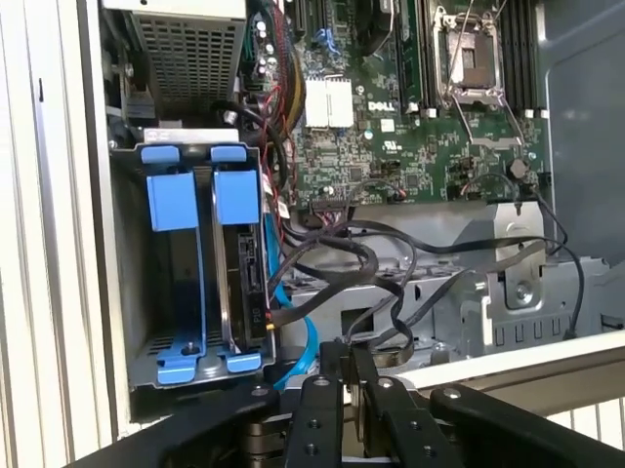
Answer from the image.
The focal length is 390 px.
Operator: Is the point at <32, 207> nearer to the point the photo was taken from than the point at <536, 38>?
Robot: Yes
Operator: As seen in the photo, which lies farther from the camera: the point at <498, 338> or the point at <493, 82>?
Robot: point at <493, 82>
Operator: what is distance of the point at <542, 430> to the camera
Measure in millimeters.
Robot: 95
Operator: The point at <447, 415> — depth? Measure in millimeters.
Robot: 109
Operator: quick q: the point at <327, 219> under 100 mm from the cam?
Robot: No
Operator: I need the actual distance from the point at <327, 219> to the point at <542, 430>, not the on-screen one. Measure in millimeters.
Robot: 259
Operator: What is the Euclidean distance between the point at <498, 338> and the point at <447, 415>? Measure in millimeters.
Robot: 221
